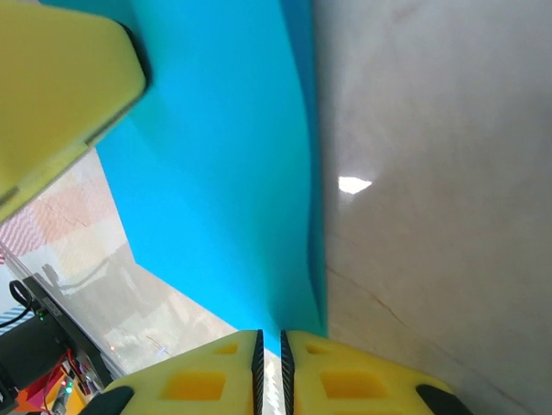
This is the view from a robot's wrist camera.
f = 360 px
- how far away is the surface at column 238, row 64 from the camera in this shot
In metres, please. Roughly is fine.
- About 0.06 metres.
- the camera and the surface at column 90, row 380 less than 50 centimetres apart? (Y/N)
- Y
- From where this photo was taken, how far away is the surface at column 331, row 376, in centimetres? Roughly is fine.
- I'd estimate 7 centimetres.
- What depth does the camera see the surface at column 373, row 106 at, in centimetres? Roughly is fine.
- Looks like 5 centimetres.
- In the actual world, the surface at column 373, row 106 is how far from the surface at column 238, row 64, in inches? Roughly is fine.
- Best guess: 1 inch.
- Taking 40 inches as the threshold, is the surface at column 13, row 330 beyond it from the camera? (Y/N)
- N
